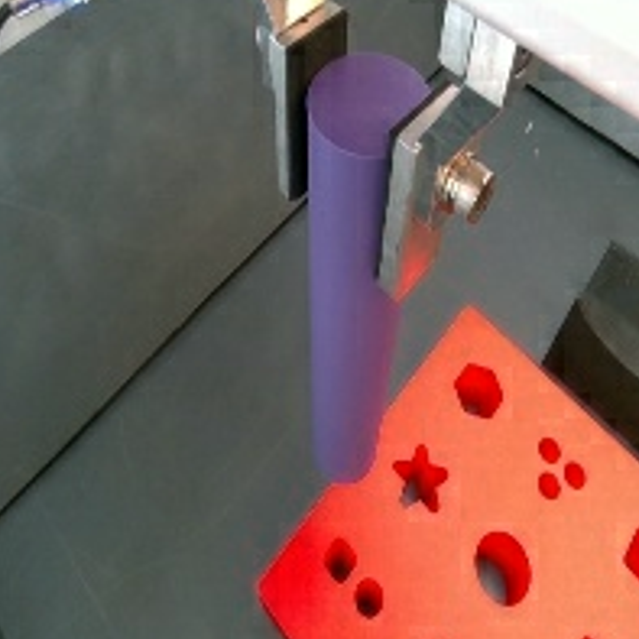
the camera and the spot at pixel <578, 183> more than 95 centimetres apart? (yes/no)
Answer:
No
the camera and the spot at pixel <575, 147> more than 110 centimetres apart? (yes/no)
Answer:
No
the camera and the spot at pixel <89, 85> more than 20 centimetres apart? (yes/no)
Answer:
Yes
the camera and the spot at pixel <257, 332> more than 100 centimetres apart? (yes/no)
Answer:
No
the camera and the spot at pixel <199, 218> more than 25 centimetres apart? (yes/no)
Answer:
Yes
the camera and the spot at pixel <306, 50> more than 8 centimetres apart? (yes/no)
Answer:
Yes
